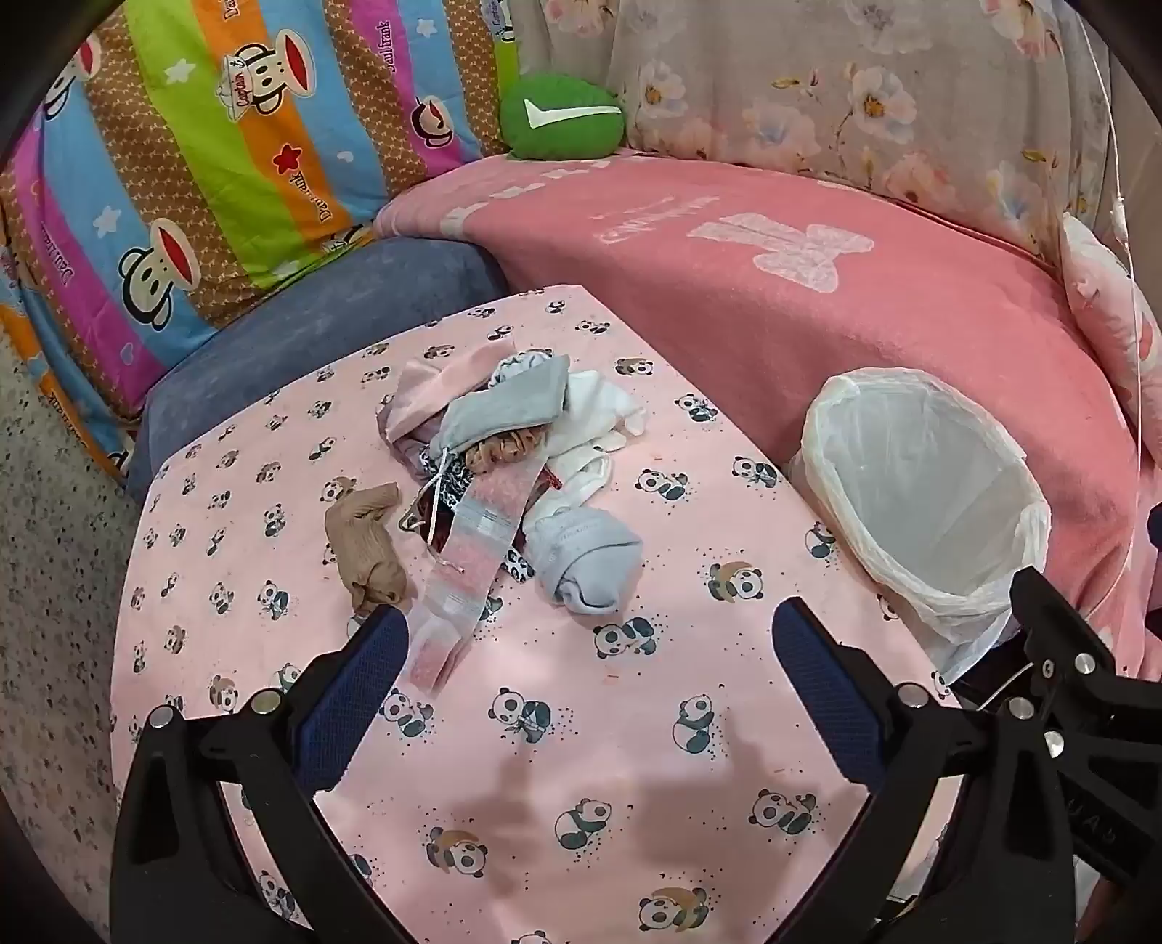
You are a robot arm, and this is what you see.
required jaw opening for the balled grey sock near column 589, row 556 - 0.066 meters
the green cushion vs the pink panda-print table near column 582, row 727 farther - the green cushion
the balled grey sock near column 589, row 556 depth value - 0.238 meters
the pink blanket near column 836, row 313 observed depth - 0.391 meters
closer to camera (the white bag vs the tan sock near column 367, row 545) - the tan sock
